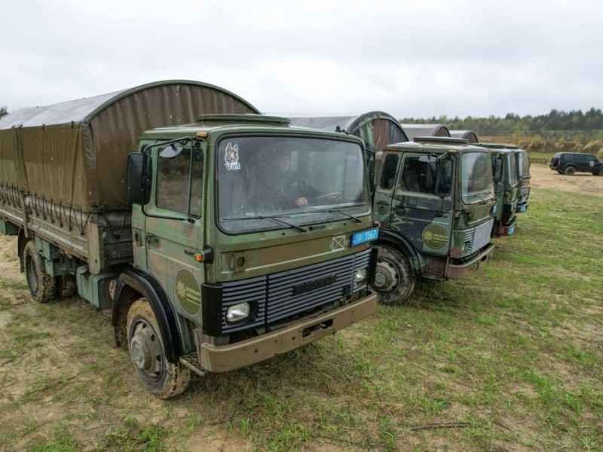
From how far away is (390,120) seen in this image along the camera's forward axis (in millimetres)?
9328

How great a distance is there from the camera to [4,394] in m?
3.80

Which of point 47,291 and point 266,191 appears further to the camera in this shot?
point 47,291

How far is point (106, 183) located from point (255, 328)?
2.12 m

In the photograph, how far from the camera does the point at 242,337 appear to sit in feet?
10.8

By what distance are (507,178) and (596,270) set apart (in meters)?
2.46

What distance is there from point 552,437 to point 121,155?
459 cm

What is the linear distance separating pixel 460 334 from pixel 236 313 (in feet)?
11.0

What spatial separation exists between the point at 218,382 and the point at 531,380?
3093mm

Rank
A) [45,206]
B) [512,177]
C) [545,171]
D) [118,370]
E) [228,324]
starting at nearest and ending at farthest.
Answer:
[228,324]
[118,370]
[45,206]
[512,177]
[545,171]

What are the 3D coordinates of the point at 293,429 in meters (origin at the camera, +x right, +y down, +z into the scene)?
(-0.06, 1.61, 3.36)

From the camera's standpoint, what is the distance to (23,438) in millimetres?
3256

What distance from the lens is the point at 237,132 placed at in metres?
3.12

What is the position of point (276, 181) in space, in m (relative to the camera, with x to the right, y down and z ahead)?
(-0.20, -0.35, 3.33)

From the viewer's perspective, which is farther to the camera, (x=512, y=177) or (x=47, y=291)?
(x=512, y=177)

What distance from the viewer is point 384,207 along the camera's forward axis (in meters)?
6.20

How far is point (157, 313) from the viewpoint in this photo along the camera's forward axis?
11.2 feet

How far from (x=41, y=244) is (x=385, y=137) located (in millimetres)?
6793

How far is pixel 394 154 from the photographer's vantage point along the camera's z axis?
6156mm

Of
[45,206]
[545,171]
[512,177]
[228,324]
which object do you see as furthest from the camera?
[545,171]

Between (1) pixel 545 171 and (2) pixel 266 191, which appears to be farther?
(1) pixel 545 171

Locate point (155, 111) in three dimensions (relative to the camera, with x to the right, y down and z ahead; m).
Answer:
(-1.53, -1.20, 4.43)

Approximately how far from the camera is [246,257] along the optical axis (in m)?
3.05
